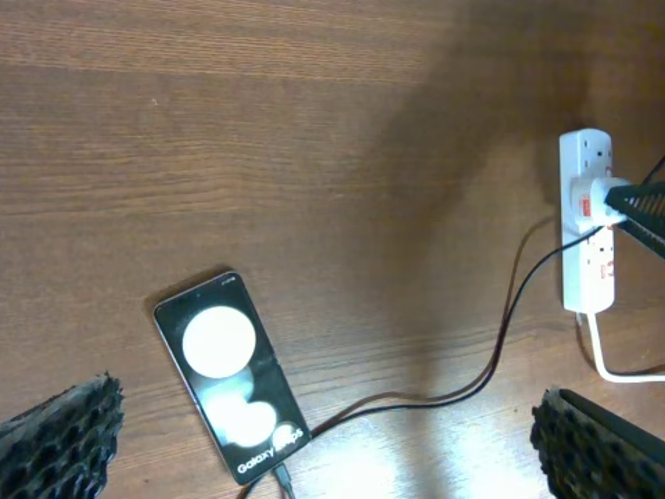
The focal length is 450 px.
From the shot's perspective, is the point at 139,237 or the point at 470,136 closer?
the point at 139,237

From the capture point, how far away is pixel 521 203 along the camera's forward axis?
0.49 meters

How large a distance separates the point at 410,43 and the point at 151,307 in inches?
12.93

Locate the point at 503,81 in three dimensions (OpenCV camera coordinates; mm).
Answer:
(181, -178, 472)

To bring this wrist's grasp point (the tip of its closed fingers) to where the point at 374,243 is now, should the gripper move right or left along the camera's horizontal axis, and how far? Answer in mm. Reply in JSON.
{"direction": "right", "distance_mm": 39}

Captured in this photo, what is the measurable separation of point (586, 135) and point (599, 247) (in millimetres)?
127

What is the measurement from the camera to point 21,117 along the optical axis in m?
0.30

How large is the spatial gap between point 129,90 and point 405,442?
0.39 meters

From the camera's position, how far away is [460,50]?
44.8 cm

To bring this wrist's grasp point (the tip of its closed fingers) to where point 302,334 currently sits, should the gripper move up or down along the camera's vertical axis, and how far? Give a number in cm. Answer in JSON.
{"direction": "down", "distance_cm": 4.0}

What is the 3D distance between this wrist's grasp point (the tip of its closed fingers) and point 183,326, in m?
0.27

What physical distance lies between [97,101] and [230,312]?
18.1 cm

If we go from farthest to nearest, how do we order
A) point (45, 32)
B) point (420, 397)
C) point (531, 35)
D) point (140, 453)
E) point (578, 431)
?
1. point (531, 35)
2. point (420, 397)
3. point (140, 453)
4. point (45, 32)
5. point (578, 431)

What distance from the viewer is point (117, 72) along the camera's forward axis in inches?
12.80

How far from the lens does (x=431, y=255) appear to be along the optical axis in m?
0.44

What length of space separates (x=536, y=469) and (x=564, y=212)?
298 mm

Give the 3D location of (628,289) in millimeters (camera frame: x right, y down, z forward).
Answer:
(381, 51, 572)

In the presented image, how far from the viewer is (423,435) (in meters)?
0.45

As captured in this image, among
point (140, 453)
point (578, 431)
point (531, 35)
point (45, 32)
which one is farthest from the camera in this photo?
point (531, 35)

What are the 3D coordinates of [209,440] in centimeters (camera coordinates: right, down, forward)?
(-9.9, 15.3, 36.1)

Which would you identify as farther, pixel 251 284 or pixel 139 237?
pixel 251 284

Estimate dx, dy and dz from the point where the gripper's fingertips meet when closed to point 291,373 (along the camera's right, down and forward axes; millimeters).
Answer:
(-35, 73, 292)

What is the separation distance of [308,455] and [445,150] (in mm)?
314

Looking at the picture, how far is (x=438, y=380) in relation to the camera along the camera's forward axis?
451 mm

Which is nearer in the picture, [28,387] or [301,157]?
[28,387]

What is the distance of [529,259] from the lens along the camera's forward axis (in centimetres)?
49.6

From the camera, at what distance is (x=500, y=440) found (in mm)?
489
